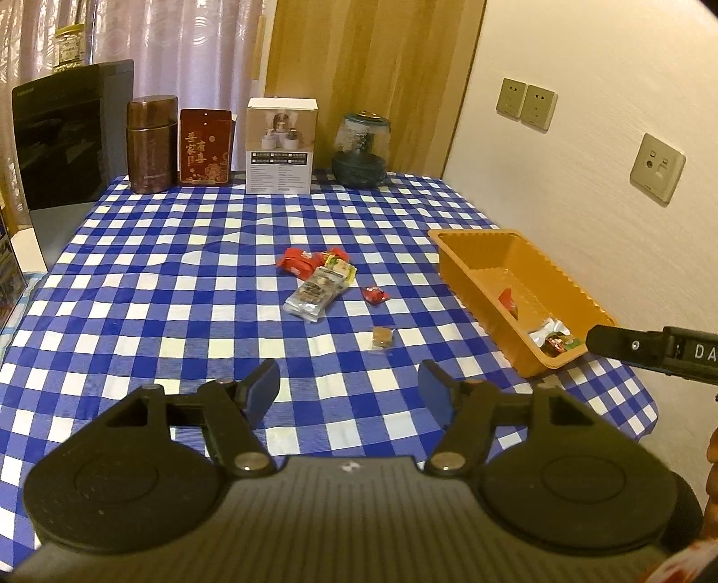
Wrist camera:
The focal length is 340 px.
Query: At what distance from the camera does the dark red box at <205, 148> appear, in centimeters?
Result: about 58.9 cm
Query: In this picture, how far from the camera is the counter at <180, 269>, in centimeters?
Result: about 42.2 cm
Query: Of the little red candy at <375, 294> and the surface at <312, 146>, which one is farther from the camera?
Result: the surface at <312, 146>
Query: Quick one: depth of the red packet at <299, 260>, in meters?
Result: about 0.446 m
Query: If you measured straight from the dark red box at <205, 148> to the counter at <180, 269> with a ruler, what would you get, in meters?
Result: about 0.306 m
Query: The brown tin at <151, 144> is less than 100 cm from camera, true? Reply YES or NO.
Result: YES
